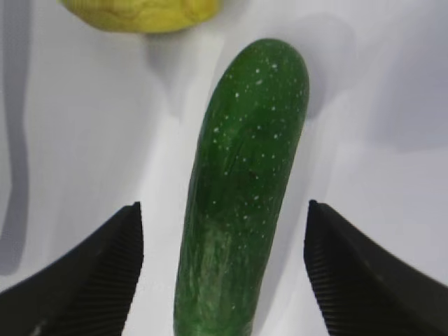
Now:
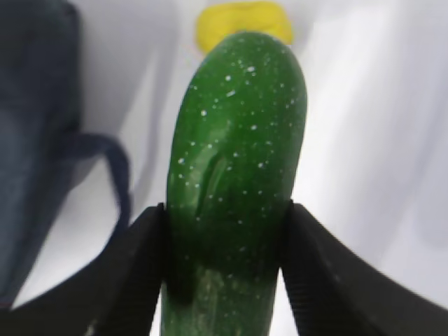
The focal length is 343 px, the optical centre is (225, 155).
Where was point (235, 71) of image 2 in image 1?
moved
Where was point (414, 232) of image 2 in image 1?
[424, 261]
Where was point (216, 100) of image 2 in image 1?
moved
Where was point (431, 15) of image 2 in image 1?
out of view
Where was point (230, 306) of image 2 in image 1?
moved
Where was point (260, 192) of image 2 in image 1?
moved
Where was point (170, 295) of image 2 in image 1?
moved
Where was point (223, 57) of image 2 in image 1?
moved
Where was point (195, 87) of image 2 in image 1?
moved
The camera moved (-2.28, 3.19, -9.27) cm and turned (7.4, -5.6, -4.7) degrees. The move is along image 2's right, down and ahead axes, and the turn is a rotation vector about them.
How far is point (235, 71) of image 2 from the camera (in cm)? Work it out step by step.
Match in image 1: it moved, so can't triangulate
Depth by eye ≈ 10.5 cm
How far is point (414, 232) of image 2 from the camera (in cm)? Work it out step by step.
Match in image 1: (424, 261)
Lens distortion: small
Without the rotation = (424, 261) rotated by (-7.4, 5.6, 4.7) degrees = (472, 341)
Disparity in y = 341 − 232 = 109 px
Pixels from centre = 341 − 155 = 186 px
Depth = (focal length × move down − pixels from centre × move ahead) ÷ disparity = (343 × 3.19 − 186 × (-9.27)) ÷ 109 = (1094.17 − (-1724.22)) ÷ 109 = 2818.39 ÷ 109 = 25.9 cm
